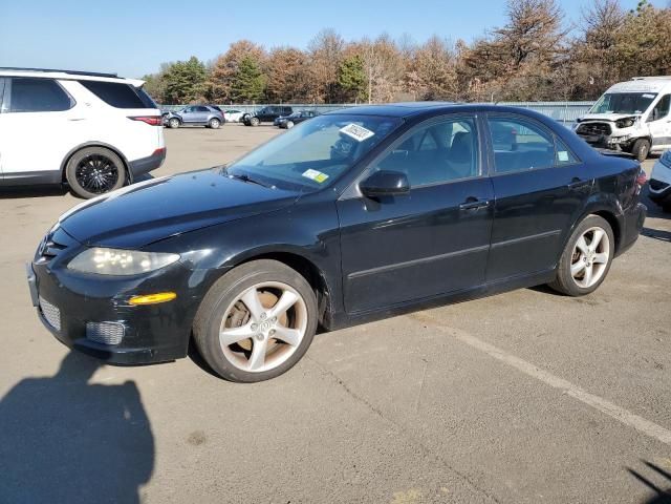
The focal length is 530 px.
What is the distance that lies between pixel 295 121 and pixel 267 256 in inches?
1407

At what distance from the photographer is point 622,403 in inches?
117

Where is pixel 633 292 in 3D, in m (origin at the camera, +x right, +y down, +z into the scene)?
(2.66, 0.36, 4.76)

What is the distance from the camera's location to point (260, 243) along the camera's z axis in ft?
9.78

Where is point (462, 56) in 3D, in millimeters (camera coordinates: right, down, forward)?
(12361, -18974, 51719)

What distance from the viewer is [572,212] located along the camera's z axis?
167 inches

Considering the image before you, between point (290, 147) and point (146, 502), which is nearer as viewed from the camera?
point (146, 502)

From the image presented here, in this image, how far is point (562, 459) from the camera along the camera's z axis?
8.23ft

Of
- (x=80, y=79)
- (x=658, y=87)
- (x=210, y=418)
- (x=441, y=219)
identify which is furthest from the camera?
(x=658, y=87)

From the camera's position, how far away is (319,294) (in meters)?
3.36

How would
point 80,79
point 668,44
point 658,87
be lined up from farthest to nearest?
point 668,44
point 658,87
point 80,79

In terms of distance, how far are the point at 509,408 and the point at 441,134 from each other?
6.23ft

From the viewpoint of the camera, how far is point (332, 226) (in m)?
3.21

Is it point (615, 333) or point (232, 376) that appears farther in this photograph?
point (615, 333)

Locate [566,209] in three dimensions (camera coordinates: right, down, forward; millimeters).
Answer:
(1813, -333, 4180)

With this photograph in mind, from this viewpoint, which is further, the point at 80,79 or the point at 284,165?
the point at 80,79

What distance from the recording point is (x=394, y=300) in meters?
3.52

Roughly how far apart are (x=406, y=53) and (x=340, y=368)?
83139mm

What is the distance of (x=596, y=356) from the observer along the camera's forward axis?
139 inches

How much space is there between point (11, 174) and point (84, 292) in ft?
20.3

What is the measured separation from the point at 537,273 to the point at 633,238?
52.1 inches

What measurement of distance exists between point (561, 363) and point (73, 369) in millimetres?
3063

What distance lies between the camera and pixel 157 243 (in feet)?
9.26
